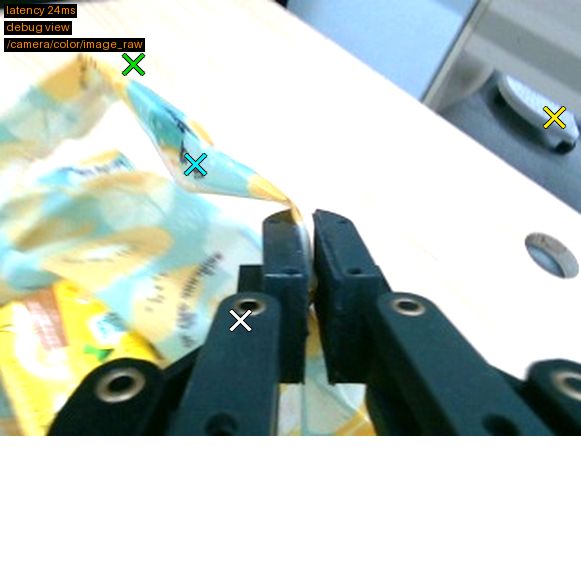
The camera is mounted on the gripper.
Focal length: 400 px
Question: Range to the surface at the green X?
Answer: It's 15.8 inches away.

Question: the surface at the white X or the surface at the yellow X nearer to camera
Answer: The surface at the white X is the nearer one.

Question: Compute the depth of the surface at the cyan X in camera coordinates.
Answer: It's about 5.0 inches away.

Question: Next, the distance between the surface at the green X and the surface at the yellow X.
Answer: Around 67.3 inches, point to point.

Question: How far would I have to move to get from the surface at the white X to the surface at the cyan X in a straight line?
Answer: ~2.9 inches

